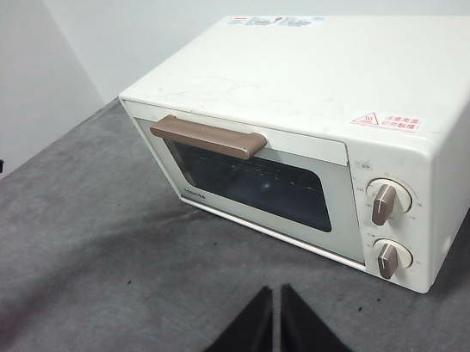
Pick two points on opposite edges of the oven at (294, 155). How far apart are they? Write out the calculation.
Physical size: about 26.6 cm
Edge pixels: (265, 233), (348, 17)
Size in the image = sqrt((348 - 265)^2 + (233 - 17)^2) = 231 px
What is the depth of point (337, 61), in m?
0.369
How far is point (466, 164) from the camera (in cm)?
34.9
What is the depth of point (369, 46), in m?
0.375
